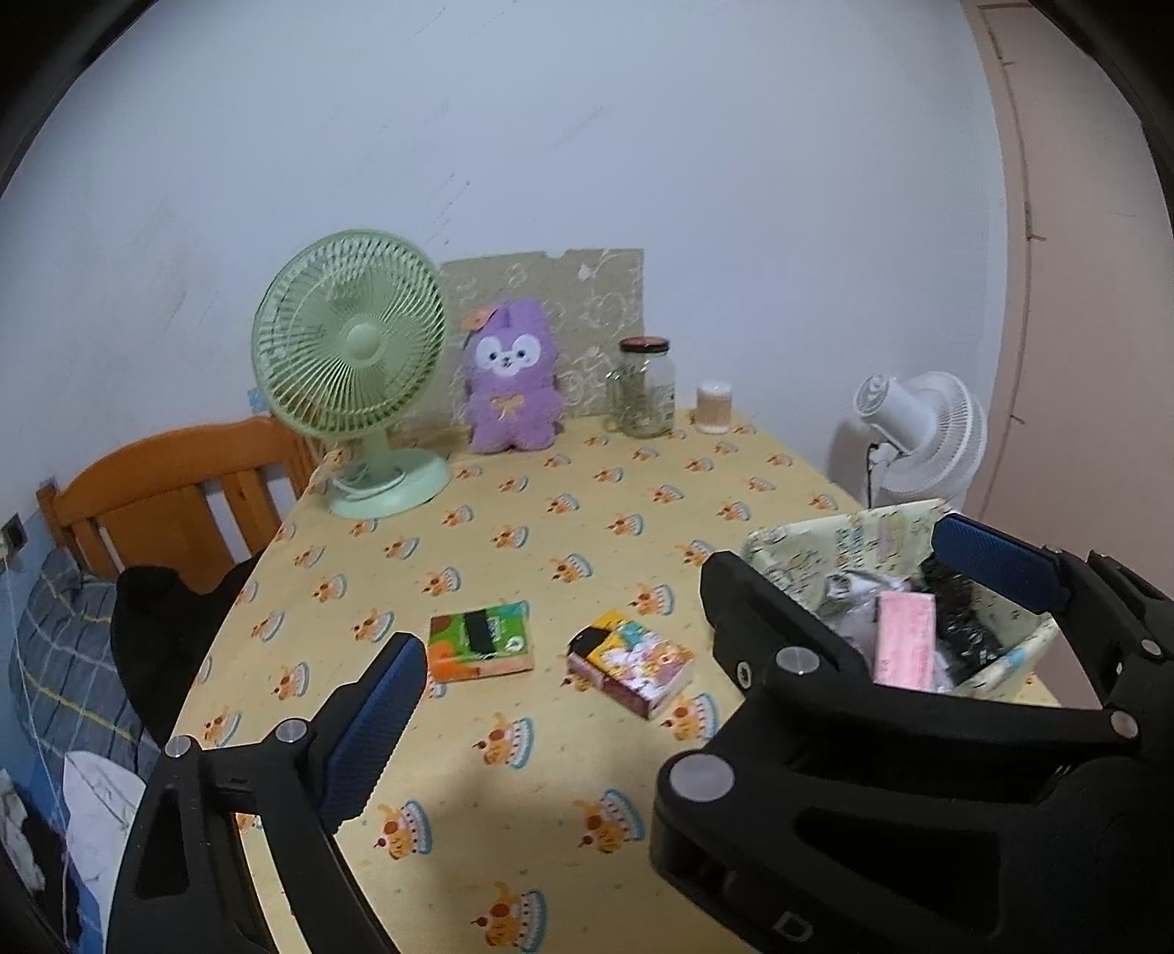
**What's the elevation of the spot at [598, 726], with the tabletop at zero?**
0 mm.

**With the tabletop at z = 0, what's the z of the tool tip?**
155 mm.

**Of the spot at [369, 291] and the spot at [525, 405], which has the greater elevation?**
The spot at [369, 291].

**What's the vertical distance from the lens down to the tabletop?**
252 mm.

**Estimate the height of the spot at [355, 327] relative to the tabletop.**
225 mm.

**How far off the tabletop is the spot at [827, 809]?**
199 mm.

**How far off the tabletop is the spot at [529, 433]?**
28 mm.

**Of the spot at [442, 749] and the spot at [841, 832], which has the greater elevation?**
The spot at [841, 832].

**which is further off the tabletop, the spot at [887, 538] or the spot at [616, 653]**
The spot at [887, 538].

